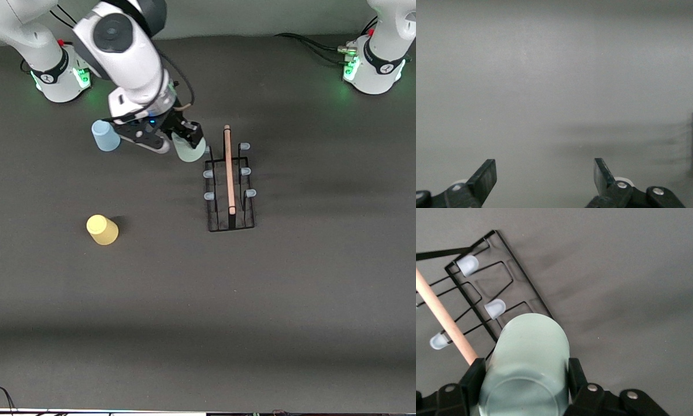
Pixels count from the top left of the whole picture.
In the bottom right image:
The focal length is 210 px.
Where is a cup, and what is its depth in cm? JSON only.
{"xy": [526, 374], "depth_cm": 12.2}
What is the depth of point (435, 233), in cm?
40.8
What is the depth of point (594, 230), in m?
0.36
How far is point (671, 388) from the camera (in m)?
0.42
